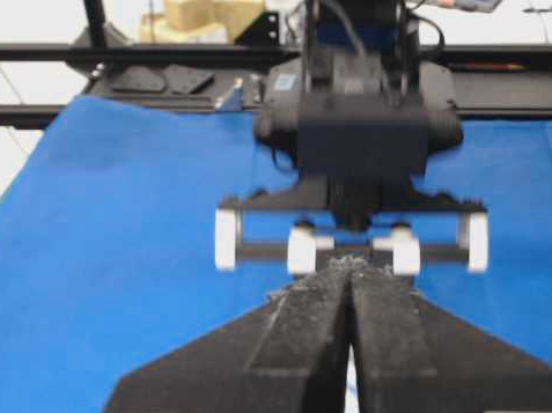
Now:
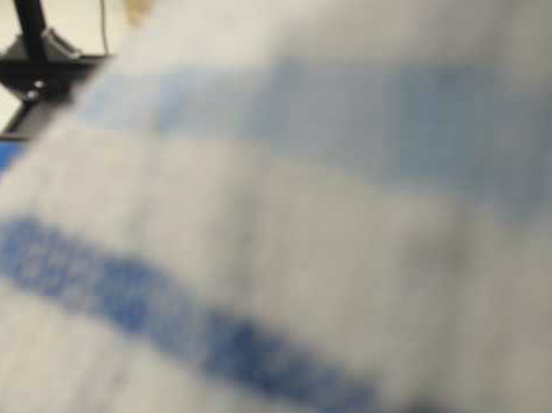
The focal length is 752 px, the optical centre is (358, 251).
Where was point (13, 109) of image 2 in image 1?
[82, 84]
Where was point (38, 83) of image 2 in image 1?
[100, 66]
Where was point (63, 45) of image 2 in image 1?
[119, 35]
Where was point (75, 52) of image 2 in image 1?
[129, 40]
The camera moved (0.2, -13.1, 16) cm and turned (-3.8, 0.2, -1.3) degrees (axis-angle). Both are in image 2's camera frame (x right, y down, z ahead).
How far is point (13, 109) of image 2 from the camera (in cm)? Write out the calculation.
Same point in image 1: (82, 84)
Lens distortion: small
With the camera's turn undone = (82, 84) rotated by (3.8, -0.2, 1.3) degrees = (79, 24)
Disparity in y = 24 - 109 = -85 px
Pixels from centre = 24 - 251 = -227 px
Depth = (focal length * move down - pixels from centre * move ahead) / disparity = (752 * (-13.1) - (-227) * 16) / (-85) = (-9851.2 - (-3632)) / (-85) = -6219.2 / (-85) = 73.2 cm
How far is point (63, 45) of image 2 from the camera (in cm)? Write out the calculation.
Same point in image 1: (119, 35)
Lens distortion: small
With the camera's turn undone = (119, 35) rotated by (3.8, -0.2, 1.3) degrees = (116, -26)
Disparity in y = -26 - 45 = -71 px
Pixels from centre = -26 - 251 = -277 px
Depth = (focal length * move down - pixels from centre * move ahead) / disparity = (752 * (-13.1) - (-277) * 16) / (-71) = (-9851.2 - (-4432)) / (-71) = -5419.2 / (-71) = 76.3 cm
